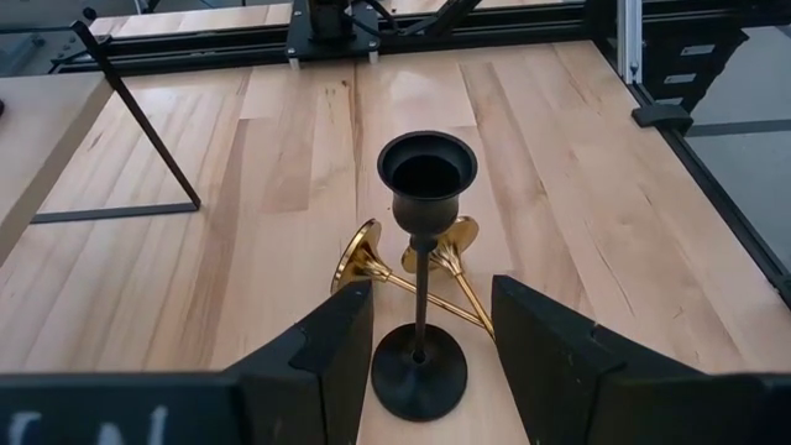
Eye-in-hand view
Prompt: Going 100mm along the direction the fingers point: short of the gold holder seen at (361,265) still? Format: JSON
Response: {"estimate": true}

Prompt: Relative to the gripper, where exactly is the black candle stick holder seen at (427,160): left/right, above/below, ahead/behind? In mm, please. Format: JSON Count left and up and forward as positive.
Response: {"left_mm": 1, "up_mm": 30, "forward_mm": 38}

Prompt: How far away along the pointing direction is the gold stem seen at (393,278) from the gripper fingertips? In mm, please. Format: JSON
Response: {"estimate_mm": 171}

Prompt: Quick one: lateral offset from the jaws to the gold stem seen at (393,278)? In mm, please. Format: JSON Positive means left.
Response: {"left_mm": 15}

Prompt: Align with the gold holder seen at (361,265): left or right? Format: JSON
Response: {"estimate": "left"}

